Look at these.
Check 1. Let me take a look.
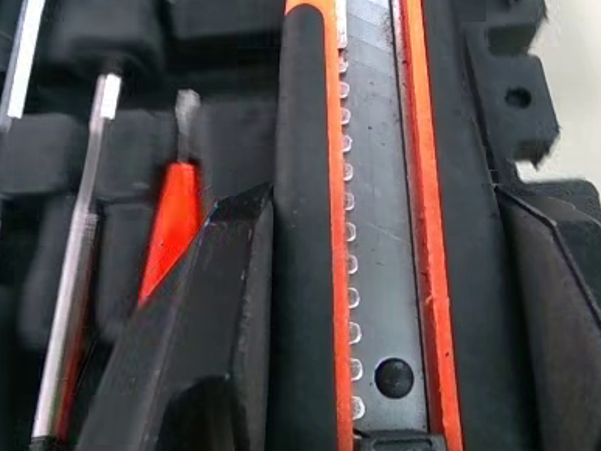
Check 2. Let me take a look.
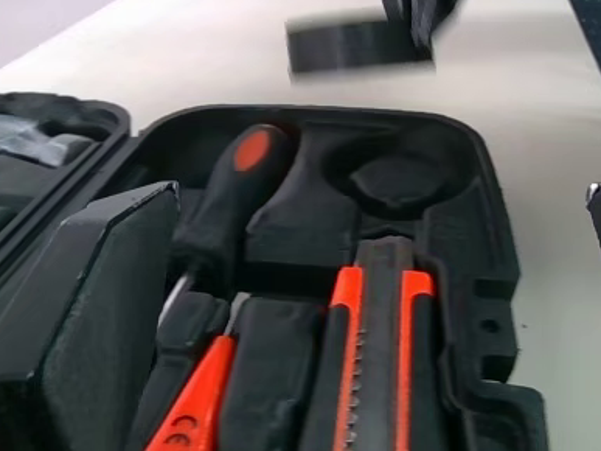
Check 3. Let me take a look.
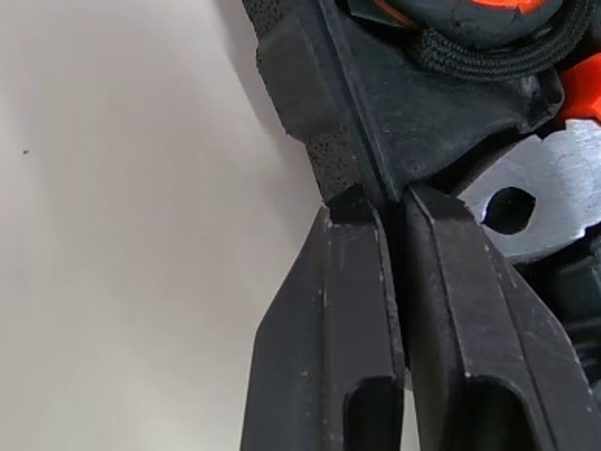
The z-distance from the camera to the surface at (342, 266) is 7 centimetres.
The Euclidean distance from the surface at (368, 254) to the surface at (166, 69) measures 7 centimetres.
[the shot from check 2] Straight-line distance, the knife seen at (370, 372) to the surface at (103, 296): 10 centimetres.
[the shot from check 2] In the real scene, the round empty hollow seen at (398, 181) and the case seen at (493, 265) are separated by 6 centimetres, point to point.
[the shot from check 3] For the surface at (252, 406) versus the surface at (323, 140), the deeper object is the surface at (323, 140).
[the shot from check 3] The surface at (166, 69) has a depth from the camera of 12 centimetres.
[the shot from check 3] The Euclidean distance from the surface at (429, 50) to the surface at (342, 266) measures 5 centimetres.
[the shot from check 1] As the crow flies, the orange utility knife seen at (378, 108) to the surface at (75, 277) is 7 centimetres.
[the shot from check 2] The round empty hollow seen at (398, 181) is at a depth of 23 centimetres.
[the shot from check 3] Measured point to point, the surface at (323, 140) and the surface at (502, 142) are 4 centimetres apart.
